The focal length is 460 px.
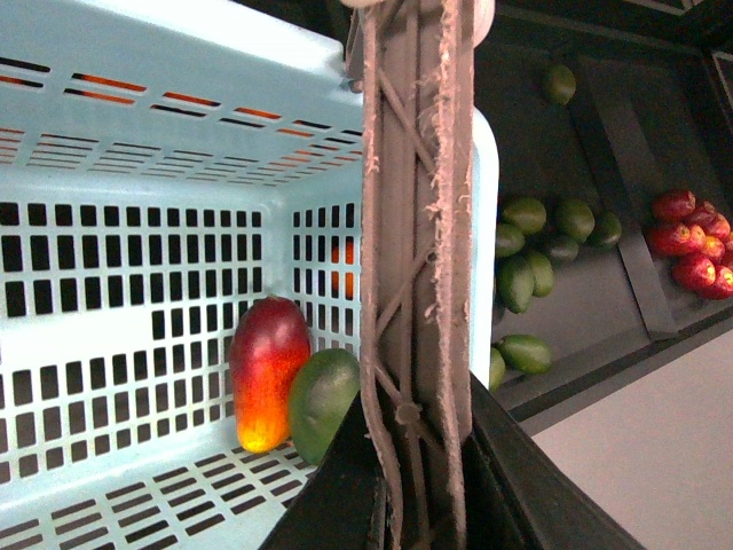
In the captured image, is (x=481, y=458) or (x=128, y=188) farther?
(x=128, y=188)

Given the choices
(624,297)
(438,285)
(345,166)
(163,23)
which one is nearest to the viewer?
(438,285)

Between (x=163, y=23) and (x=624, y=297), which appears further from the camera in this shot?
(x=624, y=297)

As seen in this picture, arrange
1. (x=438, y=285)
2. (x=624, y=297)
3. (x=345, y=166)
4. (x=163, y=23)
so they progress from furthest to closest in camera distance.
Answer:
(x=624, y=297) → (x=345, y=166) → (x=163, y=23) → (x=438, y=285)

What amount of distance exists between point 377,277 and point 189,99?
14.4 centimetres

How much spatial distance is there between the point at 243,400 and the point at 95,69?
0.241 m

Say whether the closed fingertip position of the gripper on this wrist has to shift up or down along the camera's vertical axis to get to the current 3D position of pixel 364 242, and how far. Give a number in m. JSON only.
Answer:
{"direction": "up", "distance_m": 0.025}

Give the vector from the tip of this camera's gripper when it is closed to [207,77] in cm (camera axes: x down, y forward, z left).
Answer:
(-9.1, 6.0, 6.7)

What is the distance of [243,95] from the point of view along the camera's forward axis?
176 millimetres

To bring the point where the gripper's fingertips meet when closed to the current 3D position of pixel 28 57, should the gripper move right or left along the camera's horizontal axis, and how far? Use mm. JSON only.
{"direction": "left", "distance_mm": 115}

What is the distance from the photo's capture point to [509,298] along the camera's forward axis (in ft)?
2.065

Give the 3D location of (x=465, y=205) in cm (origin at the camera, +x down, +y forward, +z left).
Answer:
(-1.1, 6.9, -1.5)

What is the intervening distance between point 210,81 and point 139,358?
0.236 meters

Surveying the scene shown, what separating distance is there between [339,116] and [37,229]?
0.716ft

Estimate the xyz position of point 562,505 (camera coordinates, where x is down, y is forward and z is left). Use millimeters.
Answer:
(30, 61, -26)

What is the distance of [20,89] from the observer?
0.160 metres

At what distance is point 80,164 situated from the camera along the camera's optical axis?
0.267m

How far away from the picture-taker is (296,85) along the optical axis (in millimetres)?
171

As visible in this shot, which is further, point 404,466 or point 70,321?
point 70,321

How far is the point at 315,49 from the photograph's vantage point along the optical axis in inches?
6.37

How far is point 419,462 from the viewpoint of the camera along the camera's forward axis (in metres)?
0.070

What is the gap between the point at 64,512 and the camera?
0.284m

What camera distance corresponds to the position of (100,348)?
31.2 centimetres

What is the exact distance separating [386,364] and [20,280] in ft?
0.997

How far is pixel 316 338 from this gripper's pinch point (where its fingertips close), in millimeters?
263

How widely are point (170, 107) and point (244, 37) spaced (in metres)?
0.054

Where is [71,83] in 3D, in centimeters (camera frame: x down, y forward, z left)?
(-6.9, 15.8, 10.3)
